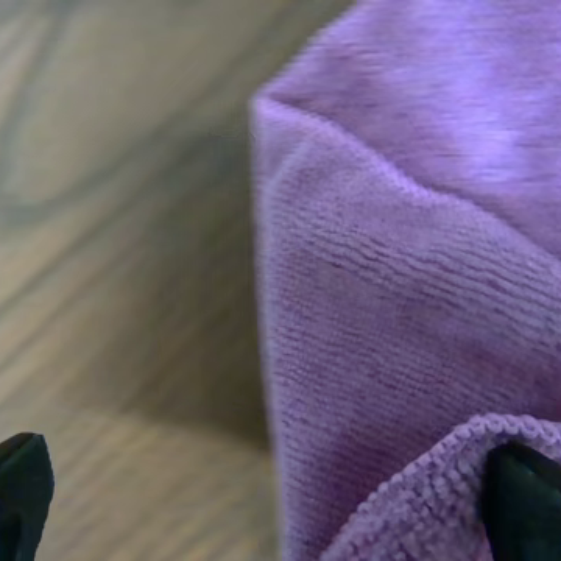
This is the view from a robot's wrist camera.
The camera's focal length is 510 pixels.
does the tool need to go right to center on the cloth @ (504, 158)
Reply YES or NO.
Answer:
YES
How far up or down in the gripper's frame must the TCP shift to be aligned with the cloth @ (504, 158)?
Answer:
Up: 4.7 centimetres.
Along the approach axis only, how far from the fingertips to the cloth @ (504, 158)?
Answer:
Approx. 4.2 centimetres.
